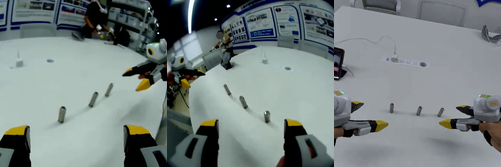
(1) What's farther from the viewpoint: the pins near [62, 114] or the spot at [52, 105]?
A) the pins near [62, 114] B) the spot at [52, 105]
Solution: B
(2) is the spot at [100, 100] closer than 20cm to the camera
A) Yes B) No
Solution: B
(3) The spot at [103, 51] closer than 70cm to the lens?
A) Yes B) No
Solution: B
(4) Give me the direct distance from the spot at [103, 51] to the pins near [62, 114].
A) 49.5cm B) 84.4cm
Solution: B
